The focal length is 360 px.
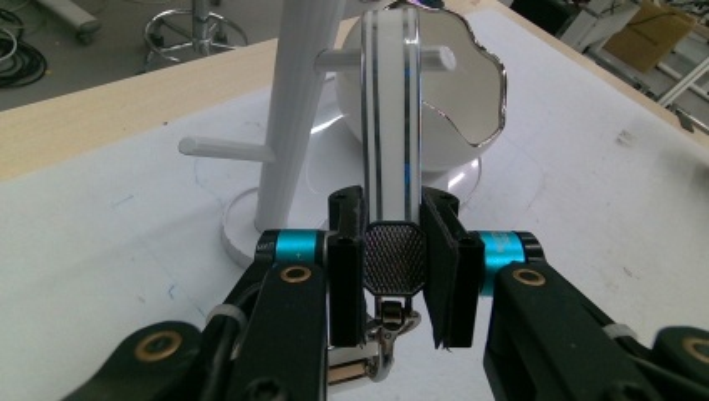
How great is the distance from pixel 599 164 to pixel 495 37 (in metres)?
0.259

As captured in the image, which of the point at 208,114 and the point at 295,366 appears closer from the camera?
the point at 295,366

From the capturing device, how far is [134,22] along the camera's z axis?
1.351 m

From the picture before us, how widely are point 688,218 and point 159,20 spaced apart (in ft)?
4.876

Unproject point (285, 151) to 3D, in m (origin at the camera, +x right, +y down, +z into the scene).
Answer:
(-0.032, -0.023, 0.167)

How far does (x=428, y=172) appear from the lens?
0.978ft

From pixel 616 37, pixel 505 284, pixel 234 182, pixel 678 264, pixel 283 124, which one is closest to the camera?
pixel 505 284

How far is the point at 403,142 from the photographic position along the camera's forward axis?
8.1 cm

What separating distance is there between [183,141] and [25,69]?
138.0 centimetres

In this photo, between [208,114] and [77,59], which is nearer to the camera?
[208,114]

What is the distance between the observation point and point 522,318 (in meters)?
0.059

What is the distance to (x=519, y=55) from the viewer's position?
53.9 cm

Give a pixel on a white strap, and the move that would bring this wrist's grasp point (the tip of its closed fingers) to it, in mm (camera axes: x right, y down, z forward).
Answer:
[388, 117], offset (-2, -26, -32)

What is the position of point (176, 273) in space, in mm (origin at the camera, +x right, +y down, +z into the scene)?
(-101, 41, 204)

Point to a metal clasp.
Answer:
[385, 329]

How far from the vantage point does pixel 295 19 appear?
120mm

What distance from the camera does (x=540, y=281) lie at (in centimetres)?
6.8

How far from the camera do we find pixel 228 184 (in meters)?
0.250

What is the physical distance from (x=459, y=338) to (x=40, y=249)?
0.219m
